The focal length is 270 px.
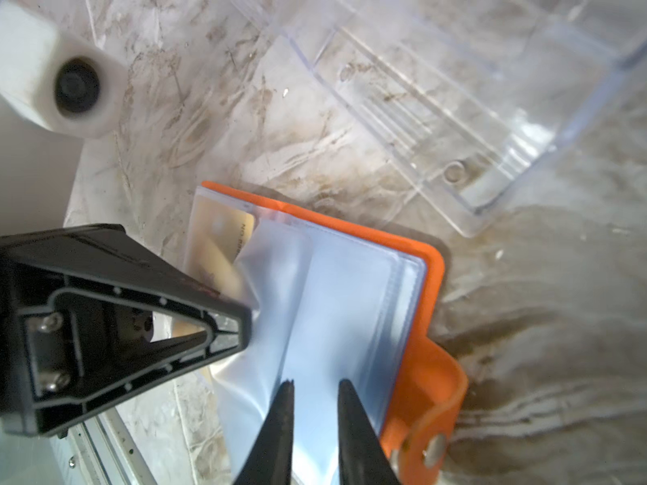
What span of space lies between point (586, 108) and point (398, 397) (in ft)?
0.33

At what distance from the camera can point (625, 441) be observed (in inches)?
2.92

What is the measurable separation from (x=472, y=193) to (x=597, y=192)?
0.03 metres

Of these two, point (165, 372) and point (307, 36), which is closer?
point (165, 372)

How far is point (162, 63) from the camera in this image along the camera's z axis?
0.20m

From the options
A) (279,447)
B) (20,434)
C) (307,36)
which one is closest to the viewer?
(279,447)

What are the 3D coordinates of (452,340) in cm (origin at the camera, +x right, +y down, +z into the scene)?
(4.5, 3.2, 9.6)

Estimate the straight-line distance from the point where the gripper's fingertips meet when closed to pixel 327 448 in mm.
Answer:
30

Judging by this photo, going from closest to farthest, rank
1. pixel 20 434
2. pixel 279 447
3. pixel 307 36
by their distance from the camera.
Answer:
pixel 279 447, pixel 20 434, pixel 307 36

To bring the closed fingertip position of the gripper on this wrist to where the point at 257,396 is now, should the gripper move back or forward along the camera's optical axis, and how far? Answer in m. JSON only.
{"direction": "forward", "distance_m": 0.028}

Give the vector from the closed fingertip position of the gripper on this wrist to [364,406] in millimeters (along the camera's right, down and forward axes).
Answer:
(19, 7, 7)

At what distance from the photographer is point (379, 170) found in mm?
110

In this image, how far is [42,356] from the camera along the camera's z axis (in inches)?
3.54

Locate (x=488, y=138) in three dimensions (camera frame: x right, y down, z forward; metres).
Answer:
(0.054, -0.032, 0.090)

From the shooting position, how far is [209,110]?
0.17m

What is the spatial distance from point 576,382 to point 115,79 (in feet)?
0.60

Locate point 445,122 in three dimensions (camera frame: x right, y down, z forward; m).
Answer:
(0.043, -0.040, 0.097)

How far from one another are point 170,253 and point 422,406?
0.584 feet

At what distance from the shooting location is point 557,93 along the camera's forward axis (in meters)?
0.08

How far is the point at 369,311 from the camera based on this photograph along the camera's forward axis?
0.338ft

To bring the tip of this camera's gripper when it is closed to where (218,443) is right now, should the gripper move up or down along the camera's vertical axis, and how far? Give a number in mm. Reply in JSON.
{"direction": "down", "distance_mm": 62}

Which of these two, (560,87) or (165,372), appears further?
(165,372)

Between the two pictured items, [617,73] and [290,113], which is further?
[290,113]

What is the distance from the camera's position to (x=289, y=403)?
8.2 centimetres

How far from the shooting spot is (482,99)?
9.2 cm

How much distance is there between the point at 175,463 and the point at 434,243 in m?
0.22
